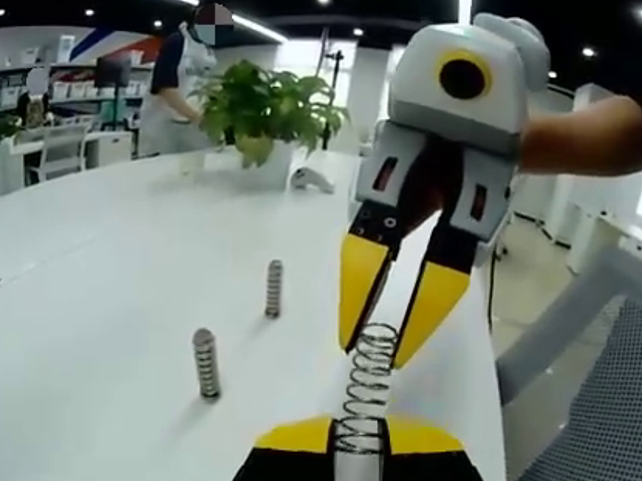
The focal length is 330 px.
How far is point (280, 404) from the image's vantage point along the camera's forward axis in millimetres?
212

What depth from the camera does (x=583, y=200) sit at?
3.360 meters

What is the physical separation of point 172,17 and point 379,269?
6027mm

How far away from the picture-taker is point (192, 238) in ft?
1.547

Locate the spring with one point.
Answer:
(368, 382)

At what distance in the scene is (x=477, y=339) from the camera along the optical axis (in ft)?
1.015

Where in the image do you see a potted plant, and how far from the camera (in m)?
[263, 107], 0.722 m

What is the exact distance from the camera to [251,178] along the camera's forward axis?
80.6 centimetres

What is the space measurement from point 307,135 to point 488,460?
0.781 metres

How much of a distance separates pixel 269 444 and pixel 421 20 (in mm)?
5070

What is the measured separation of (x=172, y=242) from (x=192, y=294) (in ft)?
0.508

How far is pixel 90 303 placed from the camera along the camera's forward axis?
28.4 cm

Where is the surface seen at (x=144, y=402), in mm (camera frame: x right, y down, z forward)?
(-132, 111, 191)

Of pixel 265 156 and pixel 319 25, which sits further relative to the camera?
pixel 319 25

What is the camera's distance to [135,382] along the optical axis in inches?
8.11

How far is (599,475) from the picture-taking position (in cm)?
10.7

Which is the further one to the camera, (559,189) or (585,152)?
(559,189)

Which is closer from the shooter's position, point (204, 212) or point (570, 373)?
point (570, 373)

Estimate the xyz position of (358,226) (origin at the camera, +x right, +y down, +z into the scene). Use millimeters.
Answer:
(17, -6, 148)
